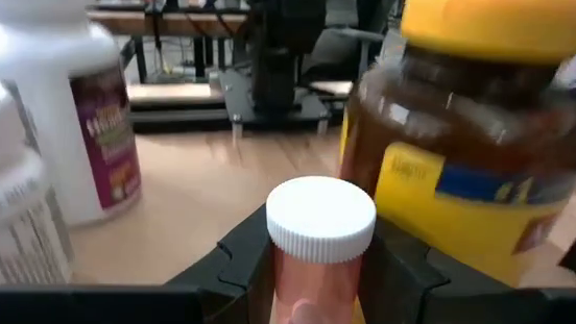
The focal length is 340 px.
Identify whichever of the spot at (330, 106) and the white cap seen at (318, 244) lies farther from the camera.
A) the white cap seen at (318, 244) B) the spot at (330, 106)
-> B
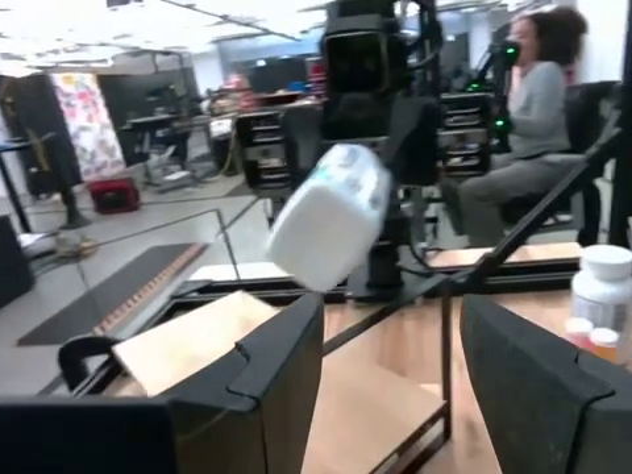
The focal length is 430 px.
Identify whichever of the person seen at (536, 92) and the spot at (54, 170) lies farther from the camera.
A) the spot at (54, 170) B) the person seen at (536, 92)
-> A
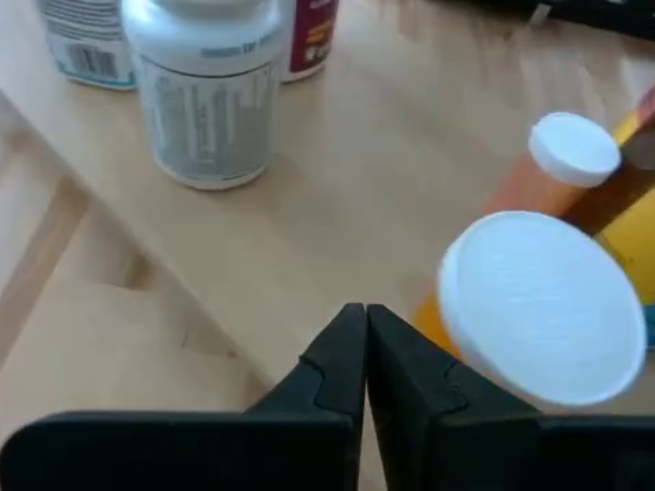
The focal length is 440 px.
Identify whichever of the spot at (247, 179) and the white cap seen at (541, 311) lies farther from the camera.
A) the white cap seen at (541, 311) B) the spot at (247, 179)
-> B
